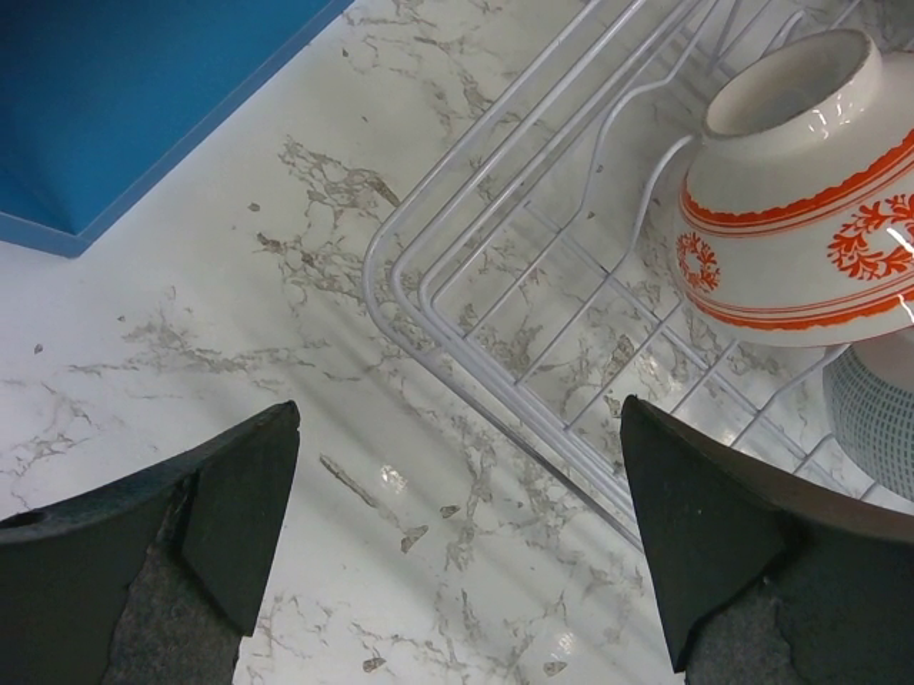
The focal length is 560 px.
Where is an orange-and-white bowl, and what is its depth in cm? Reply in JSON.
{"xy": [794, 220], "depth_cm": 16.0}
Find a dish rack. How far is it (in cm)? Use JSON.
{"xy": [516, 274], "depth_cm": 26.6}
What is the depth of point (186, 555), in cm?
9.0
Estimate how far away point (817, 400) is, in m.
0.271
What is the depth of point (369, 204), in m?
0.263
